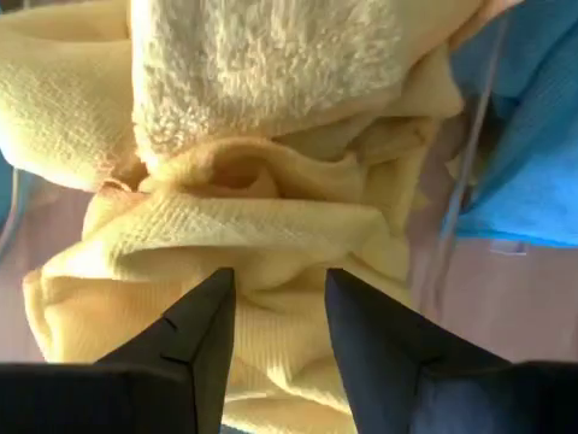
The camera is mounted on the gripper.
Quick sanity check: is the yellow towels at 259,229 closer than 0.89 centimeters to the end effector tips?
No

